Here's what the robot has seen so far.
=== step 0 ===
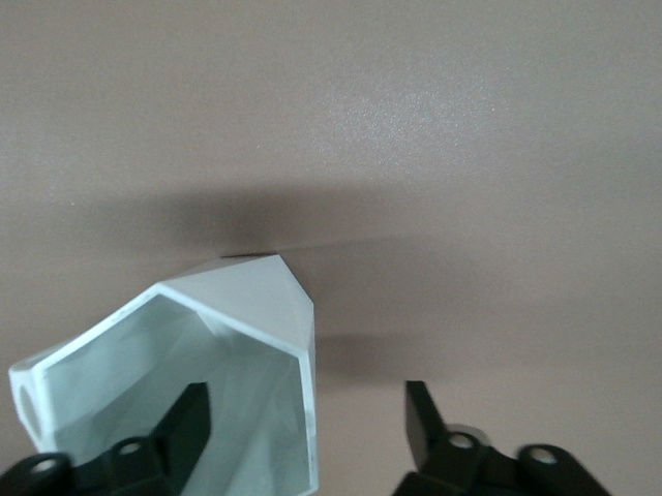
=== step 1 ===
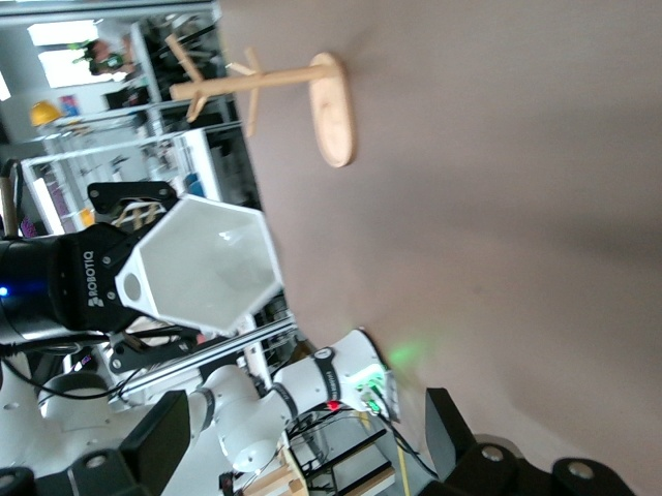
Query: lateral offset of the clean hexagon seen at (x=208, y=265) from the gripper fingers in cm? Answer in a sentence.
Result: Taken left-right from the claw, the clean hexagon seen at (x=208, y=265) is located 6.0 cm left.
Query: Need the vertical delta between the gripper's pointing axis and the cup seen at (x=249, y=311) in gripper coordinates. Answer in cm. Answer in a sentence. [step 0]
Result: The gripper's vertical error to the cup seen at (x=249, y=311), expressed in its own frame, is 4.2 cm up.
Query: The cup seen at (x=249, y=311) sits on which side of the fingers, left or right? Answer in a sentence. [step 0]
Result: Measured against the claw, the cup seen at (x=249, y=311) lies left.
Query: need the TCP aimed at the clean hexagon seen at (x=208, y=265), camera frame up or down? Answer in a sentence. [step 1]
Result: In my own camera frame, to point at the clean hexagon seen at (x=208, y=265) I have to go up.
